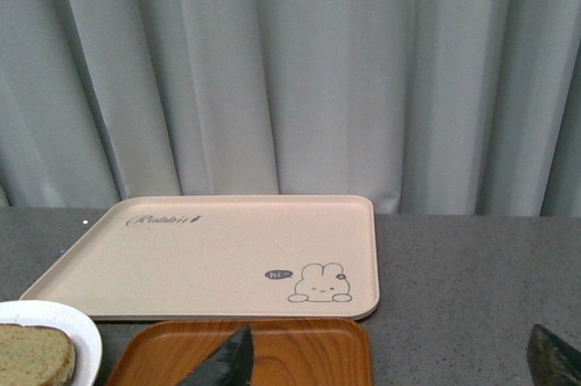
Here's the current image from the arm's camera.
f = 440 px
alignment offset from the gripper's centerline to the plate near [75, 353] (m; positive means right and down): [-0.243, 0.207]
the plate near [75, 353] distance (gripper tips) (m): 0.376
